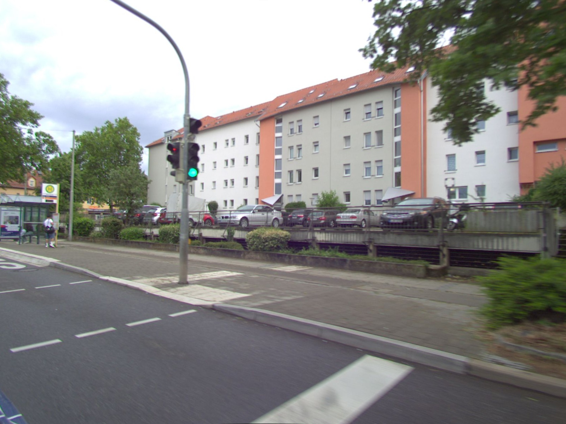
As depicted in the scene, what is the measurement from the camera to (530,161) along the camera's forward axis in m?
25.8

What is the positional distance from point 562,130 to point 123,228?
30.6 meters

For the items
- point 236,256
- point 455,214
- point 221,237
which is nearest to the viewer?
point 455,214

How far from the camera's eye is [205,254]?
16644mm

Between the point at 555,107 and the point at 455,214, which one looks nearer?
the point at 555,107

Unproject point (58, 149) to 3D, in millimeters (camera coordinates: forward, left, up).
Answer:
(29950, 19645, 5353)

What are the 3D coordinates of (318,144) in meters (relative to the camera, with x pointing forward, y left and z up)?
(36.76, -3.66, 6.79)

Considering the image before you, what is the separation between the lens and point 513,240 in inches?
414

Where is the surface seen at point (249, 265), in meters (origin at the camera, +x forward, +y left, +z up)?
(13.35, 1.27, -1.96)

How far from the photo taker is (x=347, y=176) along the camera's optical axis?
34.6 meters

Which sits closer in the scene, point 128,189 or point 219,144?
point 128,189

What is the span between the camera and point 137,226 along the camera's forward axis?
87.7 feet

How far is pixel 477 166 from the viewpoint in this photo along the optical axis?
2861 cm

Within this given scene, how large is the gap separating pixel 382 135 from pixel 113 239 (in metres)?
24.2

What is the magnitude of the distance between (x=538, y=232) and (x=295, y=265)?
7566 millimetres

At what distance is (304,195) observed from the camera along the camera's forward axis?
3759 cm

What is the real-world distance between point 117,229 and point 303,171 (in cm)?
2003

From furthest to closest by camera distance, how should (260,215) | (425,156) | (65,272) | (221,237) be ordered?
(425,156)
(221,237)
(260,215)
(65,272)

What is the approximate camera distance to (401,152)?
3099 centimetres

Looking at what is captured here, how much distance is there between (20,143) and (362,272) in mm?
30849

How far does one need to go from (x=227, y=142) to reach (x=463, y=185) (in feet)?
96.5

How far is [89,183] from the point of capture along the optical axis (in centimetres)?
5081

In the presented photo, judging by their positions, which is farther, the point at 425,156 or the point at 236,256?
the point at 425,156
